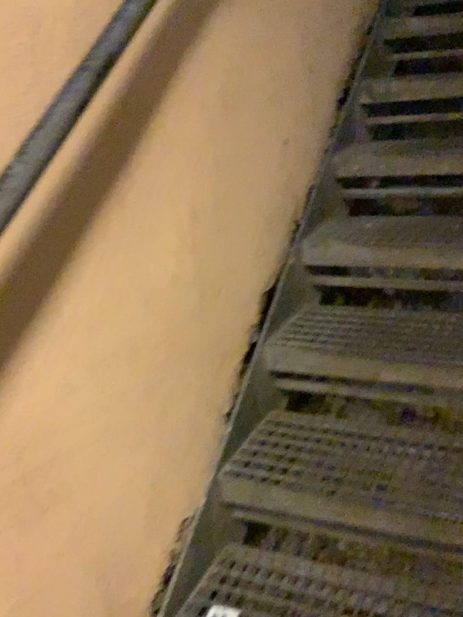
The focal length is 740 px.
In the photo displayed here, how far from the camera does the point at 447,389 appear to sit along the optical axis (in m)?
1.53

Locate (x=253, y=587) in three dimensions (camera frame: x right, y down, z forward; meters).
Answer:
(0.04, 0.56, 1.47)

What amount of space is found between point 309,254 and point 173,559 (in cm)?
80

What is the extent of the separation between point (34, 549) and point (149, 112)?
76 centimetres

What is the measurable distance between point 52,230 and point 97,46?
0.29 metres

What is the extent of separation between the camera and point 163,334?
1.41 meters

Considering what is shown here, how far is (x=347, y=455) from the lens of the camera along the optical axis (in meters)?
1.57

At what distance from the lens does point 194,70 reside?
149 centimetres

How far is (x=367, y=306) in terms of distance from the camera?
6.12 ft

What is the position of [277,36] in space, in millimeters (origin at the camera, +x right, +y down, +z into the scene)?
(117, -686, 1875)

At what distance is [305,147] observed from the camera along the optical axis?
6.80ft

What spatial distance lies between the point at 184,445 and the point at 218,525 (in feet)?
0.57

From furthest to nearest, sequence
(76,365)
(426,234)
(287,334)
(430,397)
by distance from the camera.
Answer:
(426,234) → (287,334) → (430,397) → (76,365)

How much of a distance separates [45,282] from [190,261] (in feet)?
1.50

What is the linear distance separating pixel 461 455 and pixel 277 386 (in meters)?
0.44

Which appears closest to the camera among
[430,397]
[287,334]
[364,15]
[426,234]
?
[430,397]

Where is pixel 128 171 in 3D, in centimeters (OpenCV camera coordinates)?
(-18, -24, 128)

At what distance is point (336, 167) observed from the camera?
2.08 m

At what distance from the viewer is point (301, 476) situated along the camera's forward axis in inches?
59.4

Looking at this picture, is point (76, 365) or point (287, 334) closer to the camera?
point (76, 365)

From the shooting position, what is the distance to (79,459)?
3.85 feet

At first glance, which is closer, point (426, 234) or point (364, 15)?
point (426, 234)
